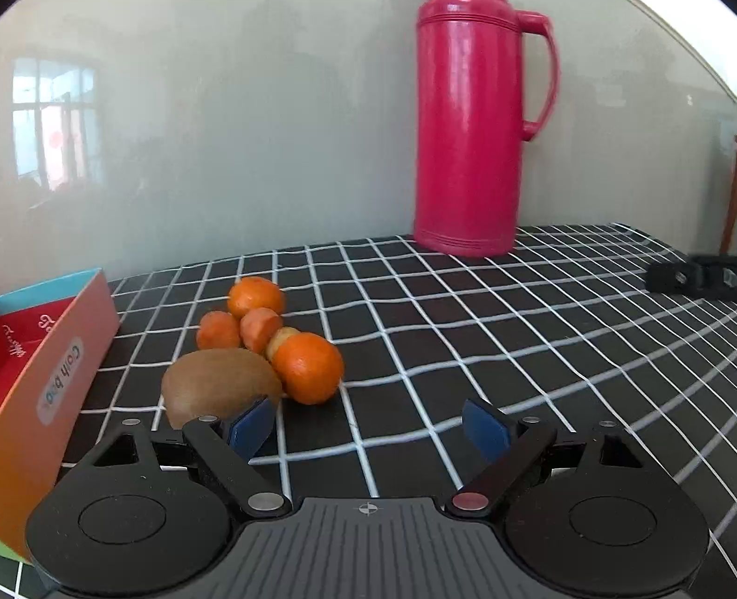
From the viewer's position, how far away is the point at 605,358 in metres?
0.219

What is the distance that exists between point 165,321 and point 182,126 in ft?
0.824

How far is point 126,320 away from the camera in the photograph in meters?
0.275

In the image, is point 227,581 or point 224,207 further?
point 224,207

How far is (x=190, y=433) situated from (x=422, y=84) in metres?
0.400

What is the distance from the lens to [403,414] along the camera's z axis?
18.5cm

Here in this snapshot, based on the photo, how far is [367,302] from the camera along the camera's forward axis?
0.974 ft

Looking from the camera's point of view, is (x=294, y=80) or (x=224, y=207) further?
(x=224, y=207)

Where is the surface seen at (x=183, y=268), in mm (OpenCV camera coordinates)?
(-224, -39, 380)

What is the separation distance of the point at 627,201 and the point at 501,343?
610 mm

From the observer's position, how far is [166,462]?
8.1 centimetres

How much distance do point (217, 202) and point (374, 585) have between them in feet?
1.461

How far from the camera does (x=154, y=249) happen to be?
40.4cm

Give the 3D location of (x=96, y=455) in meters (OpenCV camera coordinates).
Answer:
(-0.073, 0.040, 0.065)

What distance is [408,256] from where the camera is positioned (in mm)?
391

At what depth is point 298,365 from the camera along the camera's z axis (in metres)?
0.174

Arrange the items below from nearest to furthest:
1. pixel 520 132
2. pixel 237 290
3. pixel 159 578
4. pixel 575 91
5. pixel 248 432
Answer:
pixel 159 578
pixel 248 432
pixel 237 290
pixel 520 132
pixel 575 91

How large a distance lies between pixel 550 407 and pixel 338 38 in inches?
17.75

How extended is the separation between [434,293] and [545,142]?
37.8cm

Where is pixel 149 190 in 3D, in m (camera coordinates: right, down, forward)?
(-0.281, -0.145, 0.369)

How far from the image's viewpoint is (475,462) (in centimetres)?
15.4

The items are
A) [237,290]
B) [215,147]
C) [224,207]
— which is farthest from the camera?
[224,207]

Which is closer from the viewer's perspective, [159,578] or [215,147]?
[159,578]
